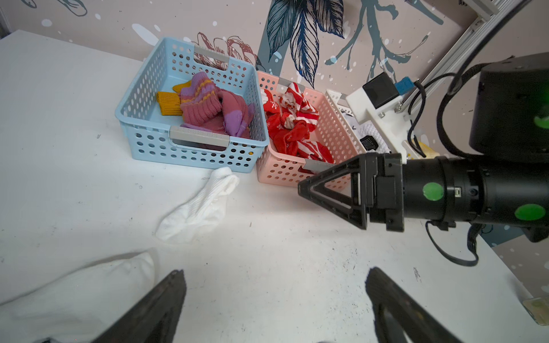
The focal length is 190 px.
[request] Is the white sock near x=201, y=213 on the left or right of the gripper as seen in the photo? Reply in plain English.
[reply] In this image, the white sock near x=201, y=213 sits on the gripper's left.
[request] How far forward until the jaws are level with the white sock near x=201, y=213? Reply in plain English.
[reply] Along where the gripper points, the separation between its tips and the white sock near x=201, y=213 is 0.15 metres.
[request] gripper axis vs the pink basket near x=279, y=166: inside 0.029 metres? Return a boolean.
[reply] False
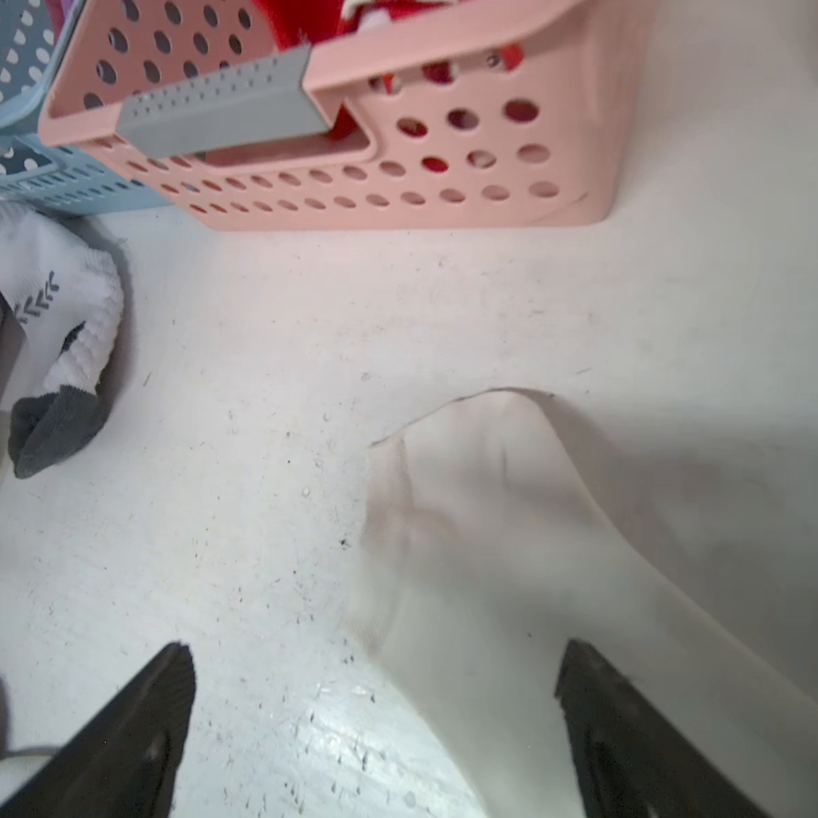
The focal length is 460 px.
[request] Is the blue basket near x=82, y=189 on the left or right of the gripper as seen in the photo? Reply in plain English.
[reply] In this image, the blue basket sits on the gripper's left.
[request] How far forward until the jaws are level with the blue basket? Reply in plain English.
[reply] Along where the gripper points, the separation between its tips and the blue basket is 0.24 metres.
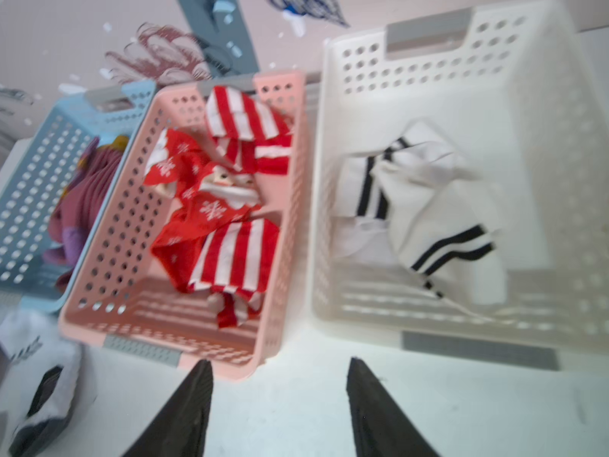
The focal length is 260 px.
[request] Is the white basket near x=508, y=94 on the left or right of the gripper as seen in the photo? Reply in plain English.
[reply] In this image, the white basket near x=508, y=94 sits on the gripper's right.
[request] How far forward until the jaws are level with the white basket near x=508, y=94? Reply in plain English.
[reply] Along where the gripper points, the separation between its tips and the white basket near x=508, y=94 is 0.26 metres.
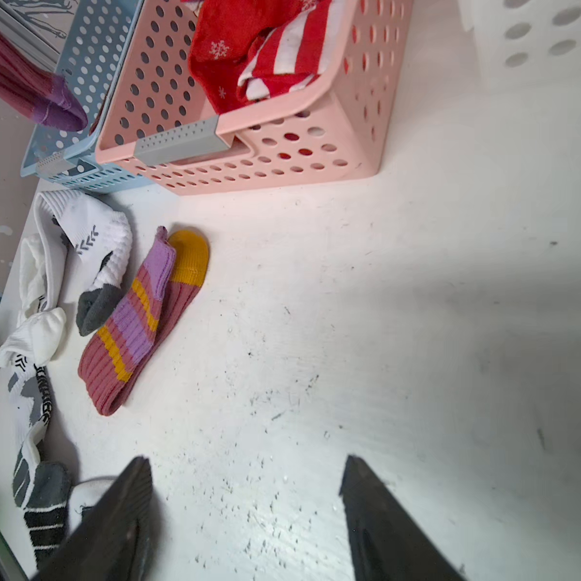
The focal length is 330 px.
[request] Is the blue basket near x=59, y=158 on the left or right of the gripper as seen in the photo? Reply in plain English.
[reply] In this image, the blue basket near x=59, y=158 sits on the gripper's left.
[request] How far forward until the jaws are level with the white sock near x=95, y=226? Reply in plain English.
[reply] Along where the gripper points, the separation between its tips and the white sock near x=95, y=226 is 0.31 metres.
